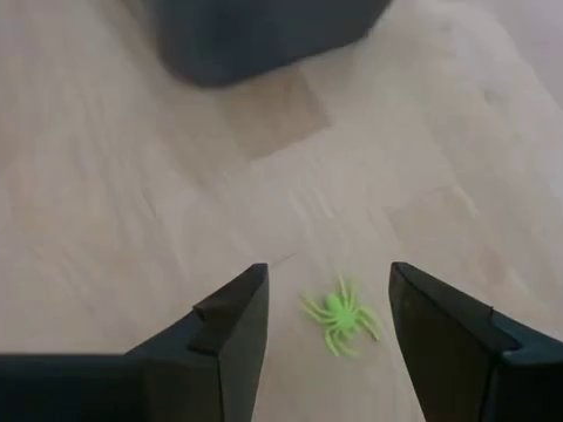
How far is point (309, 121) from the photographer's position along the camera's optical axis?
0.656 ft

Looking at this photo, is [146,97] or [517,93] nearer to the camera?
[146,97]

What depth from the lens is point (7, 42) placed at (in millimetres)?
186

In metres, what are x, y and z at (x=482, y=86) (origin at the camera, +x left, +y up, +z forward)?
(-0.122, 0.076, 0.228)

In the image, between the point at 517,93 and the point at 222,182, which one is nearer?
the point at 222,182

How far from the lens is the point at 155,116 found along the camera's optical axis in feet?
0.612

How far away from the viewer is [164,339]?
2.54 inches

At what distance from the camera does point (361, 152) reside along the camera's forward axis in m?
0.199

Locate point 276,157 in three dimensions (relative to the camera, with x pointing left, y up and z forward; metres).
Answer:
(0.003, 0.027, 0.190)

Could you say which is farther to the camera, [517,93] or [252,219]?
[517,93]

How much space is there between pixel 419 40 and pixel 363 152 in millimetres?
90

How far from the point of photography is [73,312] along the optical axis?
0.154 m

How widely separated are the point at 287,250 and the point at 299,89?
0.088 m

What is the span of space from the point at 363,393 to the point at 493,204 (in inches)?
4.75

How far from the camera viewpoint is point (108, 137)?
0.589ft

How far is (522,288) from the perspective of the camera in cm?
19.0

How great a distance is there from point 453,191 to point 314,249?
84 mm

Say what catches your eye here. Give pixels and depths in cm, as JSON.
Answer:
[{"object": "lime-green spider", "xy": [340, 317], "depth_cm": 17.1}]
